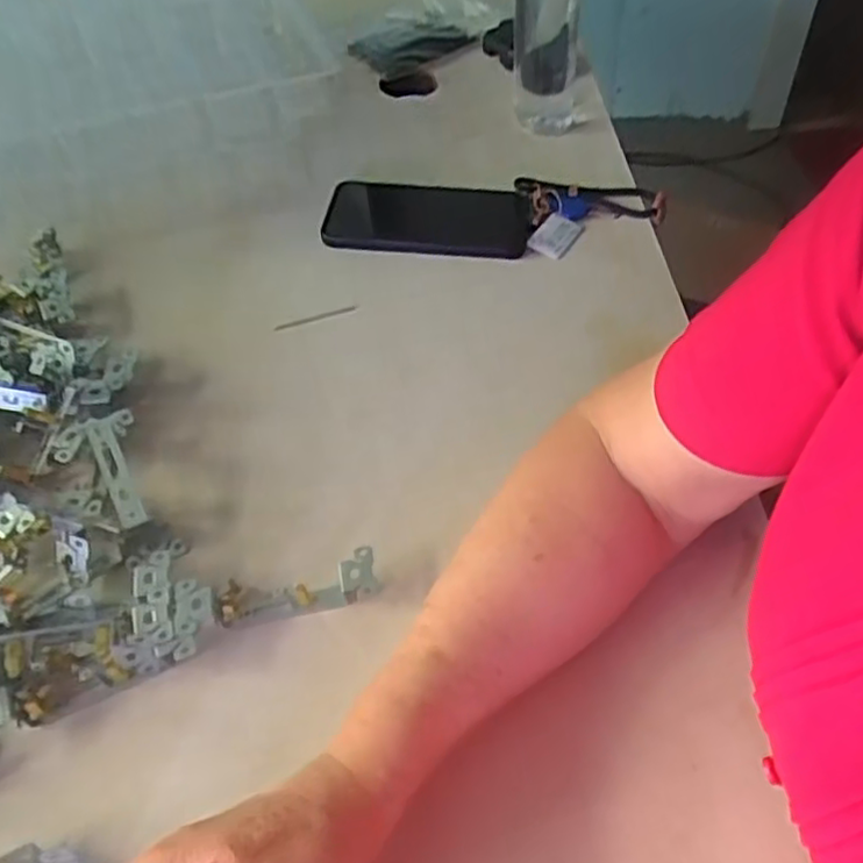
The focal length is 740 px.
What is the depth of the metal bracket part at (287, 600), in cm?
41.6
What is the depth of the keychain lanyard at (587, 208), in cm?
63.1
